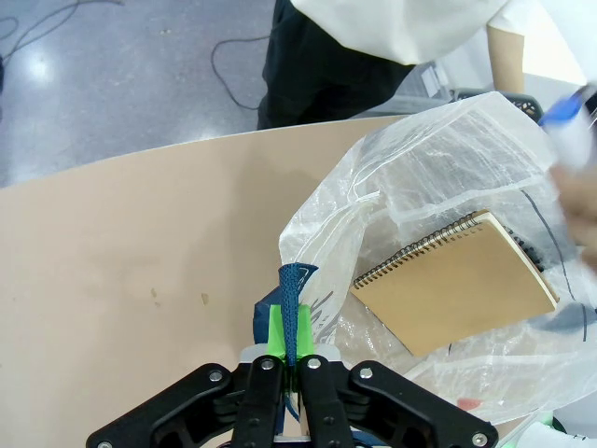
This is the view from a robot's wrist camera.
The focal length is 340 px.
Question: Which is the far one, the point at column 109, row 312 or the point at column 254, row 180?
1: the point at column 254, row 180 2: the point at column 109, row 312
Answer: 1

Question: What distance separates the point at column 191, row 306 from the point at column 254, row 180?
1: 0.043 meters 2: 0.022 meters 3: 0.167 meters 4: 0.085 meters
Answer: 3

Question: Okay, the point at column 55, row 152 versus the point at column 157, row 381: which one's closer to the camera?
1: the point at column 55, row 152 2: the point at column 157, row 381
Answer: 2

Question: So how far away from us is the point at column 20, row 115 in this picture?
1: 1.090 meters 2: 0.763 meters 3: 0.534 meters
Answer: 1

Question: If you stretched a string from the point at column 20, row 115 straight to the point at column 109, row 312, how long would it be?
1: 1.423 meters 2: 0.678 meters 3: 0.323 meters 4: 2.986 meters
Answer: 1

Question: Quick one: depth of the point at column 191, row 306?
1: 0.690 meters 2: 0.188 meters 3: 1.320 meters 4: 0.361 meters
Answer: 4

